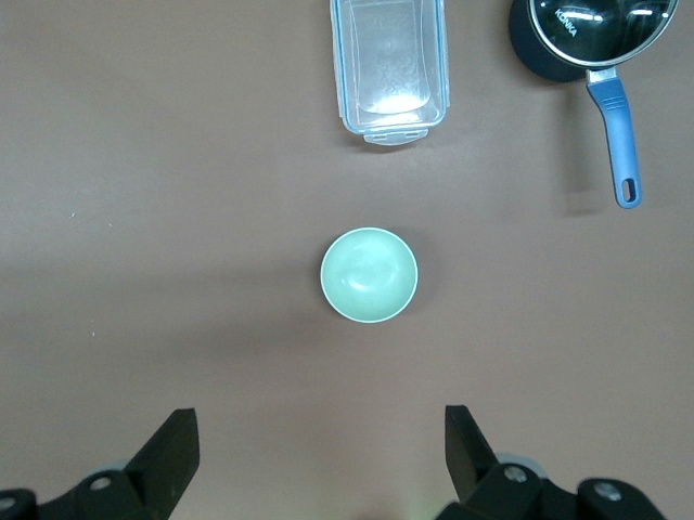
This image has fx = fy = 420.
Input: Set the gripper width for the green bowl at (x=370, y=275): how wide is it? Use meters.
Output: 0.139 meters
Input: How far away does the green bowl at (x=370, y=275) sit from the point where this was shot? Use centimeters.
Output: 62.3 centimeters
